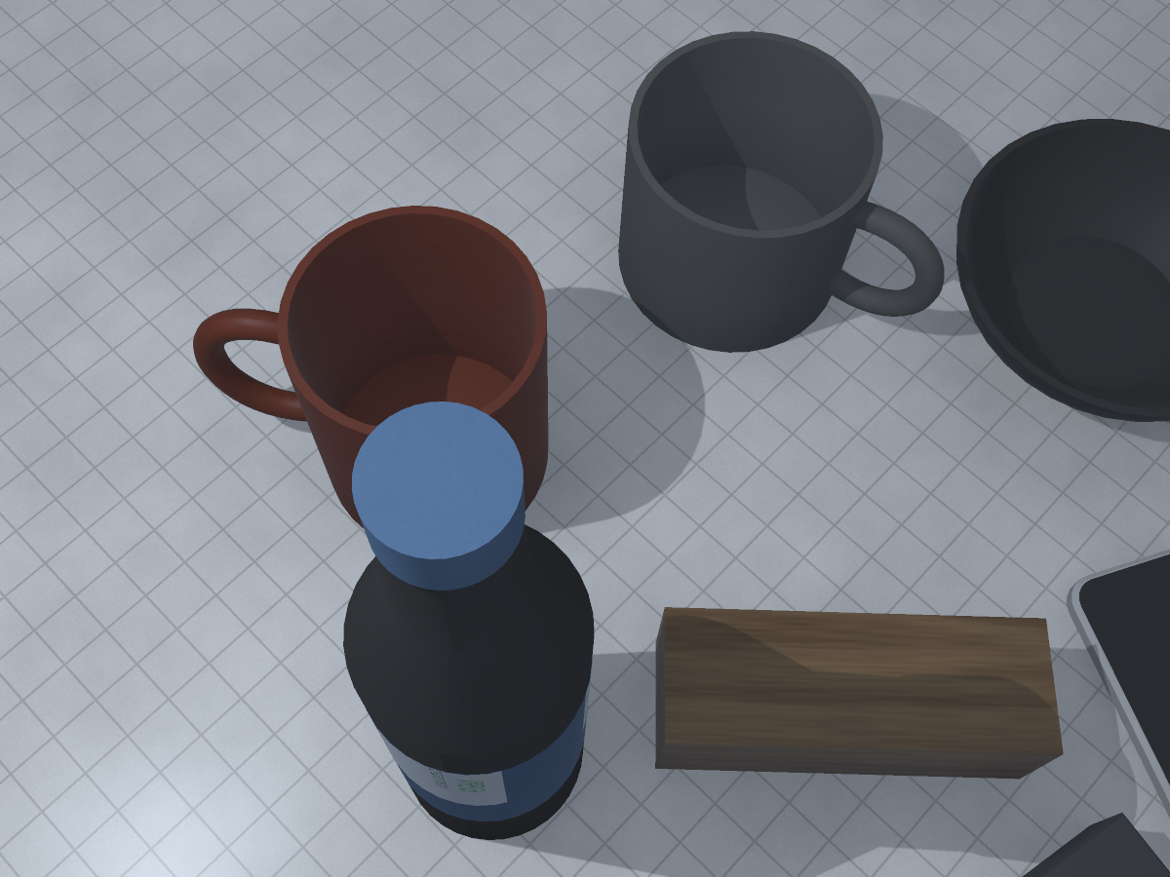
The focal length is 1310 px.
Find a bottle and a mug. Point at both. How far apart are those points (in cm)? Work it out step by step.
Bottle: at (467, 625), depth ~ 25.9 cm
Mug: at (756, 170), depth ~ 53.5 cm
Gap across the image ~ 17.3 cm
Depth gap = 53.5 - 25.9 = 27.6 cm
Total distance = sqrt(gap across the image**2 + depth gap**2) = sqrt(17.3**2 + 27.6**2) = 32.6 cm
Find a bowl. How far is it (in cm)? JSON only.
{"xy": [1075, 264], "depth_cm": 52.0}
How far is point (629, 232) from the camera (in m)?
0.483
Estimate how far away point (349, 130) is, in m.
0.545
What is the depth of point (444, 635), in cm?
26.4
